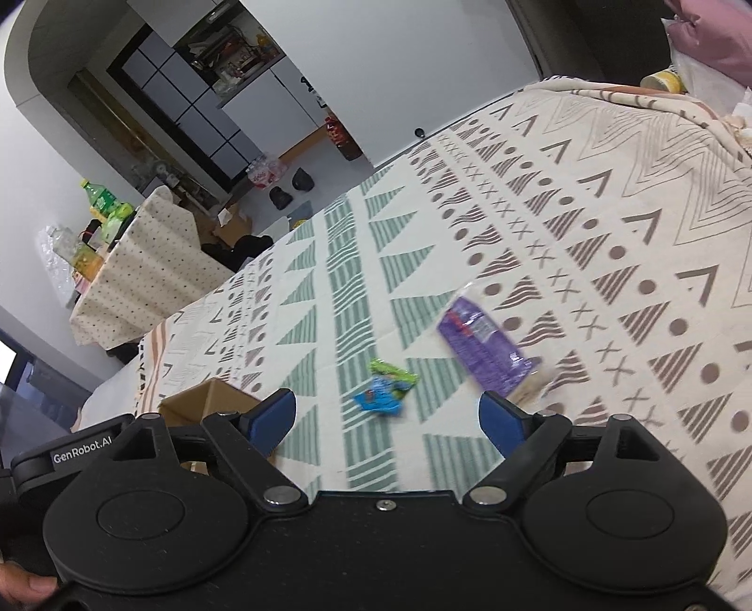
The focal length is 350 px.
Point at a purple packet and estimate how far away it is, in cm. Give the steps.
Position in the image: (480, 343)
Edges: (468, 374), (506, 334)
Apparent size = √((506 − 468)² + (374 − 334)²) = 55 px
Actual size ≈ 4.4 cm
Depth = focal length × actual size / apparent size = 350 × 4.4 / 55 = 28.0 cm
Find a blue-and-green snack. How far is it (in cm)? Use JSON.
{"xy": [383, 388], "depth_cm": 30.2}
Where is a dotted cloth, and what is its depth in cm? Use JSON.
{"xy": [151, 268], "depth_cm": 84.2}
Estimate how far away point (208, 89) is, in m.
2.364
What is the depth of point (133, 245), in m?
0.793
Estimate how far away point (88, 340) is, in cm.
83.5
